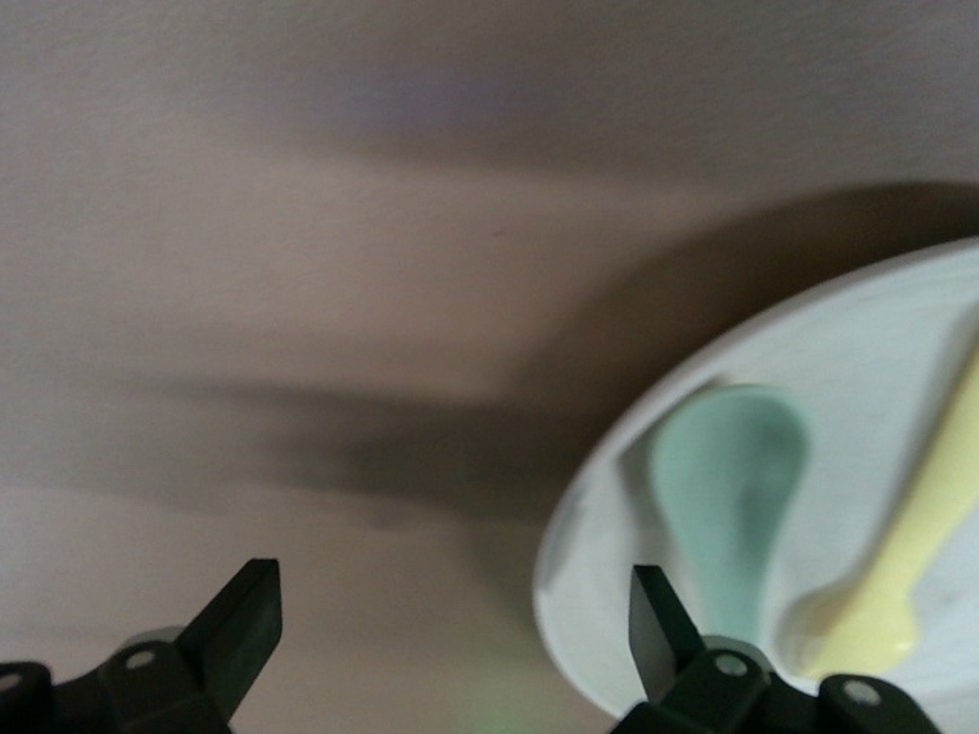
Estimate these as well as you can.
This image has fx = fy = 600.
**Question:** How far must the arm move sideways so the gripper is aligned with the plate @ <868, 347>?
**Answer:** 97 millimetres right.

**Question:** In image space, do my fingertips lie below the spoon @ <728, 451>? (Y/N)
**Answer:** Y.

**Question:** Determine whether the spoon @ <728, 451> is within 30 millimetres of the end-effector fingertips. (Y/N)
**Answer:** N.

